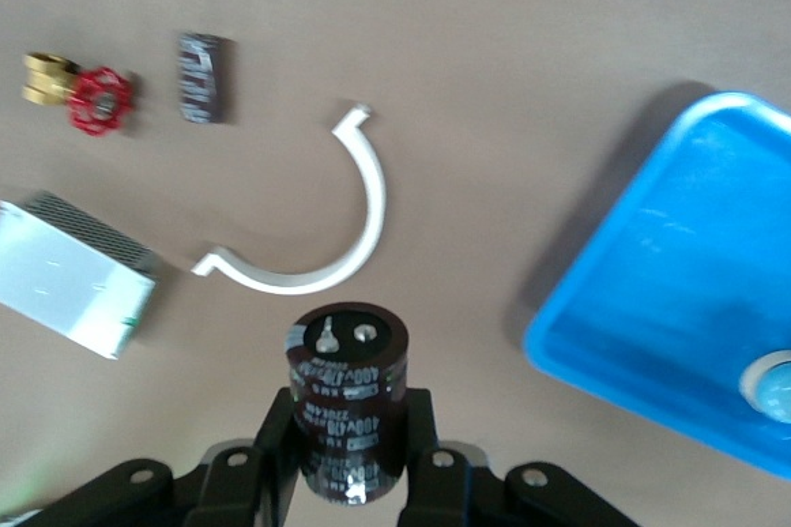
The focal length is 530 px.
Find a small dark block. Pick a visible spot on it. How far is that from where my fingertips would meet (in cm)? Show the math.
Where the fingertips would meet: at (352, 436), depth ≈ 16.4 cm
Small dark block: at (200, 78), depth ≈ 37.8 cm
Ahead = object depth − fingertip depth = 37.8 − 16.4 = 21.4 cm
Right of the fingertips ≈ -12.2 cm
Down from the fingertips ≈ -17.6 cm
Total distance = √(ahead² + right² + down²) = √(21.4² + (-12.2)² + (-17.6)²) = 30.3 cm
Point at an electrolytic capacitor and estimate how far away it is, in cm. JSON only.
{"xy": [345, 399], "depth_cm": 12.1}
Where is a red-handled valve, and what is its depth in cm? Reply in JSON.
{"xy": [82, 97], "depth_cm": 37.0}
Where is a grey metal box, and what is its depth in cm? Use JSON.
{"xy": [66, 274], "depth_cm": 43.6}
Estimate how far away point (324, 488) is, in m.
0.134
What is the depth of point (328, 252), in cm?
45.6
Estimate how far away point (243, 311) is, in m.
0.484
